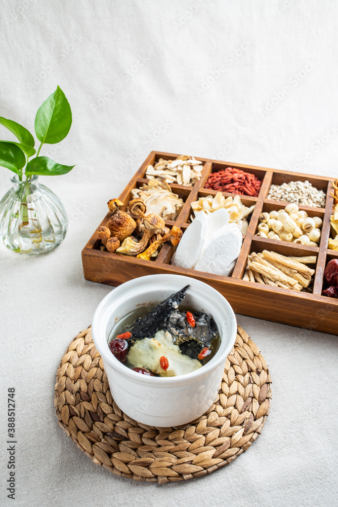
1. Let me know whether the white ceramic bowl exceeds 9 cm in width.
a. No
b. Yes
b. Yes
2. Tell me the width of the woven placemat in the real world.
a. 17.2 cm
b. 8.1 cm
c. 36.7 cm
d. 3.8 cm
a. 17.2 cm
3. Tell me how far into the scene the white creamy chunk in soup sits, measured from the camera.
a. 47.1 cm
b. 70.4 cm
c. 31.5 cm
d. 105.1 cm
a. 47.1 cm
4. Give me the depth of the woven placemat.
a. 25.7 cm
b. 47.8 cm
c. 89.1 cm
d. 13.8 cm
b. 47.8 cm
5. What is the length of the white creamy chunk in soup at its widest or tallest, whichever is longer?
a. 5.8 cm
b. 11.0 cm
a. 5.8 cm
